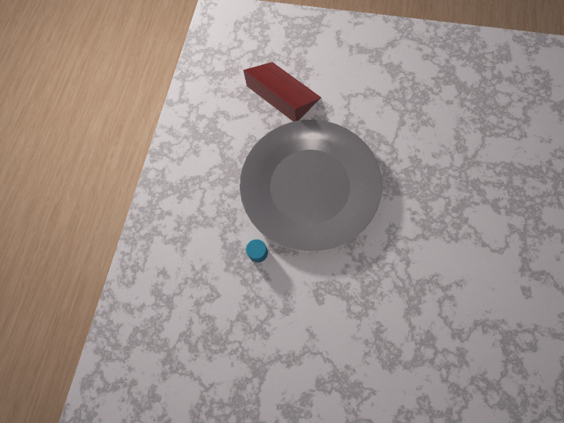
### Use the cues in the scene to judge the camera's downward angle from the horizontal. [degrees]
72°

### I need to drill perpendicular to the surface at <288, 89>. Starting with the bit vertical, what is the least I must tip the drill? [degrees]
33°

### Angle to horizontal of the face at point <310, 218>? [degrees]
0°

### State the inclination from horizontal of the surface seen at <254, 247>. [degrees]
0°

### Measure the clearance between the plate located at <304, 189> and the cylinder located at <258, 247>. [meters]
0.010 m

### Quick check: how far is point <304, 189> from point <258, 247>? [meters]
0.135 m

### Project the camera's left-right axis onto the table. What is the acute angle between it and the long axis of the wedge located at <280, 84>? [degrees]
42°

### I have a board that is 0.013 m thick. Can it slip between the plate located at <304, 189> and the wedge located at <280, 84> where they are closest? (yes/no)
No

